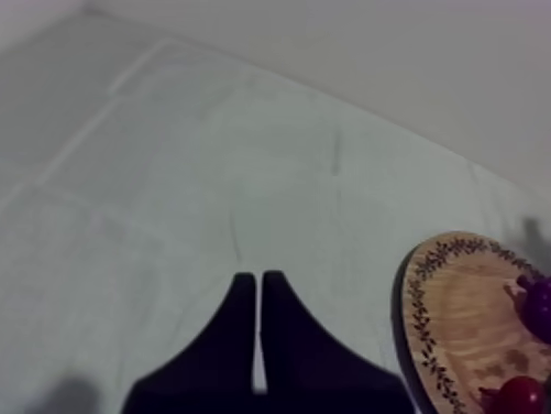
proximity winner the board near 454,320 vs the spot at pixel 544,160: The board near 454,320
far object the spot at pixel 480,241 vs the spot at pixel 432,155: The spot at pixel 432,155
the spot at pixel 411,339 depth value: 0.341 m
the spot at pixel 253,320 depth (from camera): 0.103 m
